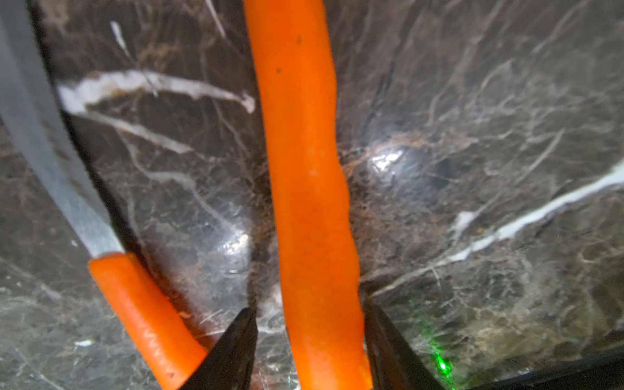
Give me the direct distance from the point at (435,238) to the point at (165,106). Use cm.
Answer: 9.9 cm.
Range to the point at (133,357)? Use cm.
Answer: 11.3 cm.
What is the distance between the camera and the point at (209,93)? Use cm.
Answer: 6.1 cm.
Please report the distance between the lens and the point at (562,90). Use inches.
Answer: 2.4 in.
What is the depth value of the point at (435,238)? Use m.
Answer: 0.083 m.
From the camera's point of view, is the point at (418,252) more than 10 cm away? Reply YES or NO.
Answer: NO.
